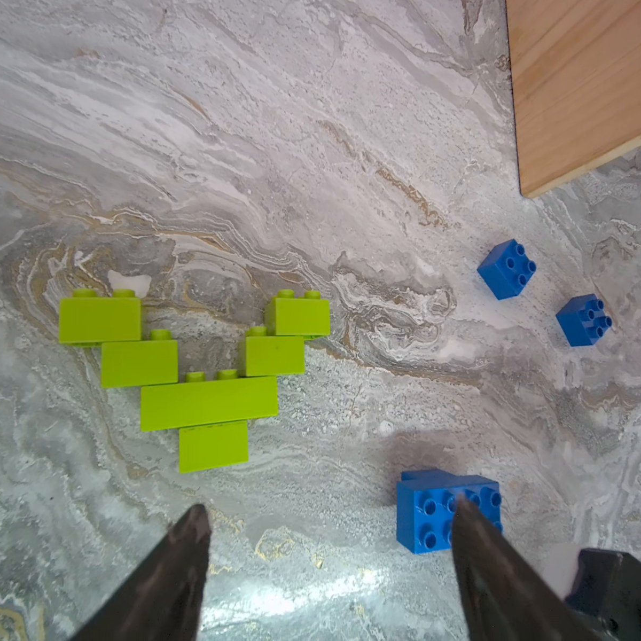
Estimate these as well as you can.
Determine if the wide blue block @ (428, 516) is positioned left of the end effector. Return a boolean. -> False
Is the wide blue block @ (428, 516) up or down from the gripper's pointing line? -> down
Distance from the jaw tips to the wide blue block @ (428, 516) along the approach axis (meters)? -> 0.071
